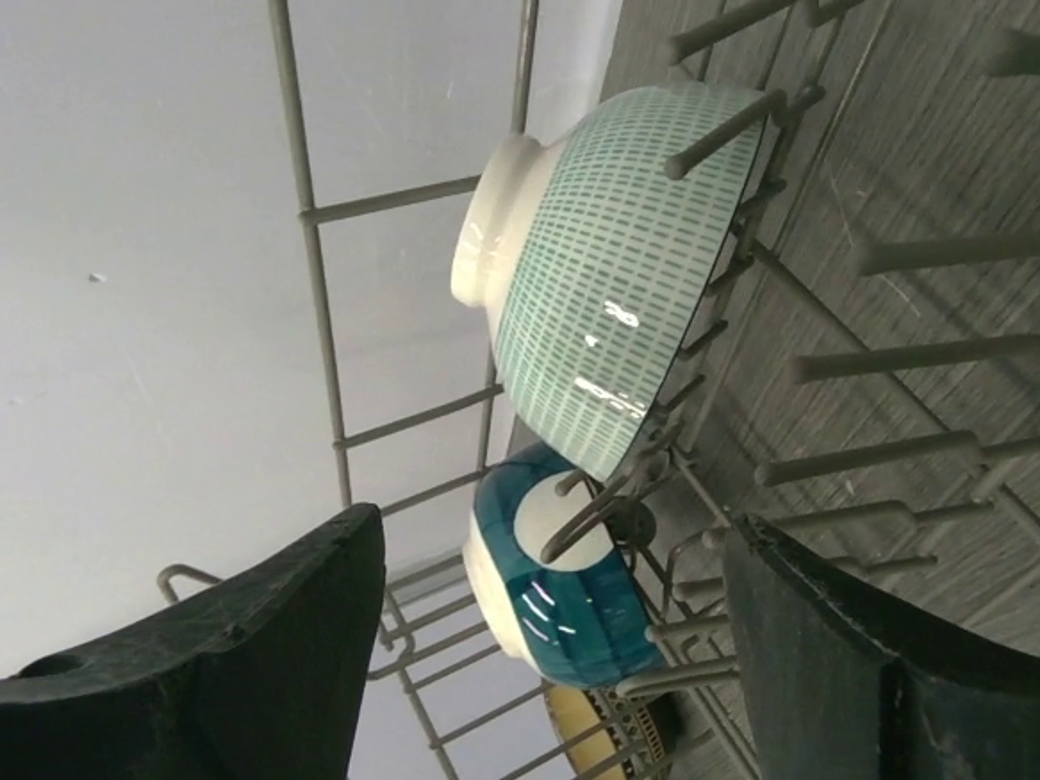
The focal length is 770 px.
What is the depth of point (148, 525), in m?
0.510
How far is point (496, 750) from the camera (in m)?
0.745
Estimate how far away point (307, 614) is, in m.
0.106
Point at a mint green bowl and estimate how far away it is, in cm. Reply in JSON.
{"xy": [591, 240], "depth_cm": 17.2}
